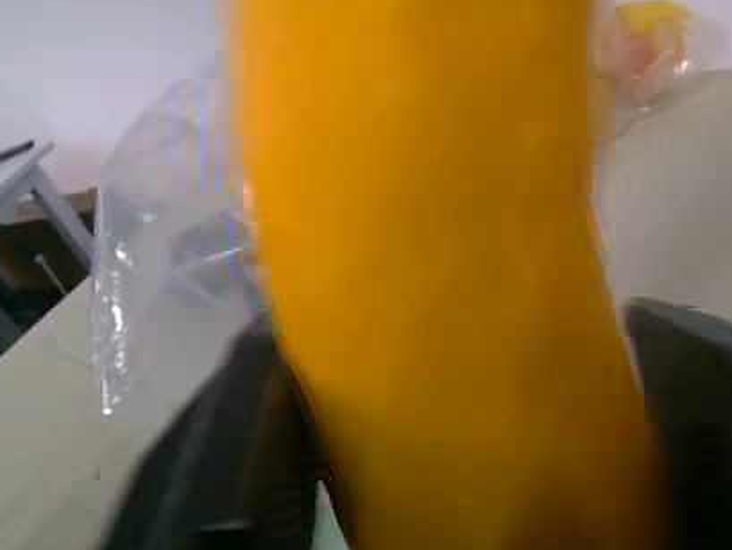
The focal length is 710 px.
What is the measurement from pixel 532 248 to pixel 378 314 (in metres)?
0.015

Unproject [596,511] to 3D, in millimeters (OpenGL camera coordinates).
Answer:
(21, -22, -64)

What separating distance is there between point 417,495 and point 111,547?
27 mm

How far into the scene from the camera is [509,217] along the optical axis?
2.37 inches

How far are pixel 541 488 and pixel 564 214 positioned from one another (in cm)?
2.5

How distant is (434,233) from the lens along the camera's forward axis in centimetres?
6.1

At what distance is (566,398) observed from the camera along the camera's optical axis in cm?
6.3

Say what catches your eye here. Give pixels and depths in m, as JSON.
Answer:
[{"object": "banana", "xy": [439, 298], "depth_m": 0.061}]

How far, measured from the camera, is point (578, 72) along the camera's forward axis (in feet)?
0.199

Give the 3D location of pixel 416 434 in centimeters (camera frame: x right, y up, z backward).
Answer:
(0.5, -1.5, -6.5)

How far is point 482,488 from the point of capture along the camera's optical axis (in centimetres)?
6.4

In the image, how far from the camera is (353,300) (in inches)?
2.51

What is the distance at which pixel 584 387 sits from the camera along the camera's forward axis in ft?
0.207

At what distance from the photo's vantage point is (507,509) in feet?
0.210
